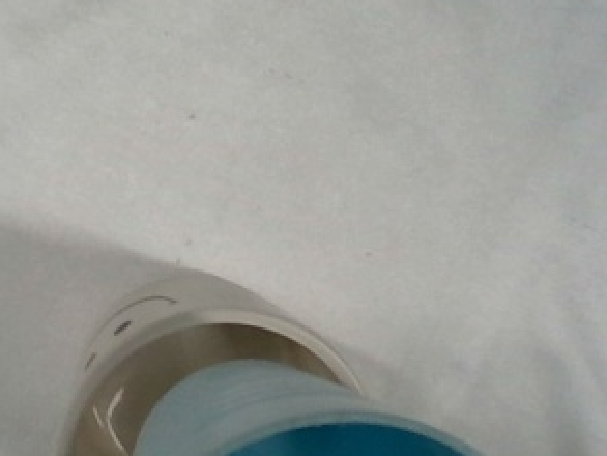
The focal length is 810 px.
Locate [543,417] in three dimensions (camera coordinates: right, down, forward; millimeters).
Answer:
(96, 77, 340)

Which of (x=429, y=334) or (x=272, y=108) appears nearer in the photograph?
(x=272, y=108)

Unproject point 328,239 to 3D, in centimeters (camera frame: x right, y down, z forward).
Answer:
(0.8, 0.5, 31.2)

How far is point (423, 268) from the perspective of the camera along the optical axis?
32.2 centimetres

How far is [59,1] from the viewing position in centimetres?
27.9

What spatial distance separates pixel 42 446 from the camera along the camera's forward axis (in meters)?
0.292

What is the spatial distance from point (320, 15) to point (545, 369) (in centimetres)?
16.6

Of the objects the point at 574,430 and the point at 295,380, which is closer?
the point at 295,380

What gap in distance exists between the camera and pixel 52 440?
293 mm

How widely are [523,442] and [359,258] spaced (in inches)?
4.09

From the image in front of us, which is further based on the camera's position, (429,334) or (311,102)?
(429,334)

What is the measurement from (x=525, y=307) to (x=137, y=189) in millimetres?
160

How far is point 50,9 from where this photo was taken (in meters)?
0.279

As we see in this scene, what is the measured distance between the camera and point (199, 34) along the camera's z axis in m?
0.293

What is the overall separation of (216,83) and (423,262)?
0.105 m

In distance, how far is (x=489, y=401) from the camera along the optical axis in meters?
0.334

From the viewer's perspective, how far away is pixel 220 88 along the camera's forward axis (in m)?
0.296

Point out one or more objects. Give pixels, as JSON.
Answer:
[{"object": "white mug", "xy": [185, 376]}]
